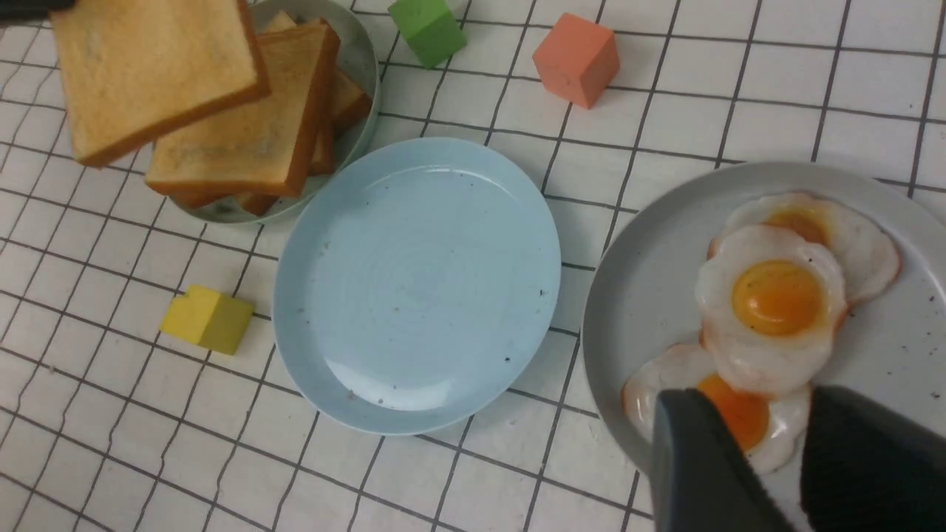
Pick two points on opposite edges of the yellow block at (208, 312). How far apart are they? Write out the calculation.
Physical size ≈ 3.5 cm
Edge pixels: (197, 345), (215, 292)
Apparent size = sqrt((215 - 197)^2 + (345 - 292)^2) = 56 px
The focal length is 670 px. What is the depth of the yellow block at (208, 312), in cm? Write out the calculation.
Depth = focal length * physical size / apparent size = 670 * 3.5 / 56 = 41.9 cm
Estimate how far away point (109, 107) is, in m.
0.372
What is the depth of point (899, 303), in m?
0.329
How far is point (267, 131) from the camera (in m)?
0.431
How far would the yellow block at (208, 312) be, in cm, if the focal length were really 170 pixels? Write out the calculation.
Depth = focal length * physical size / apparent size = 170 * 3.5 / 56 = 10.6 cm
